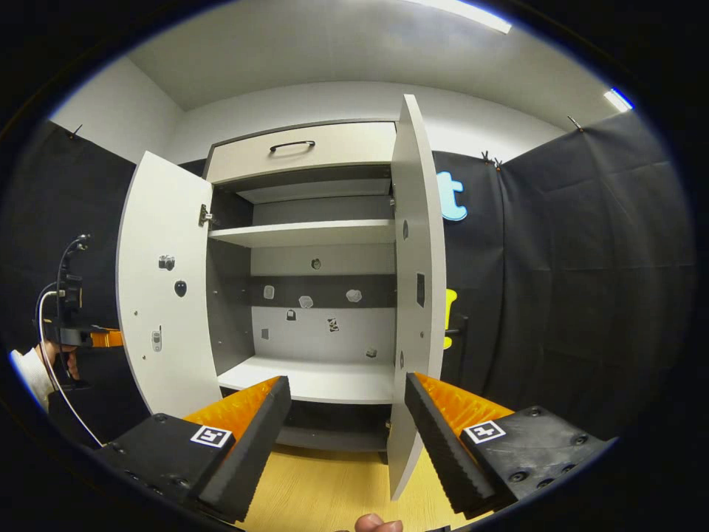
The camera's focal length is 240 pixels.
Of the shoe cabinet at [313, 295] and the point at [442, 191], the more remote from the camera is the point at [442, 191].
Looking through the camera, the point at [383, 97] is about 39.4in away.
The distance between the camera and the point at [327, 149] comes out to 18.2in.
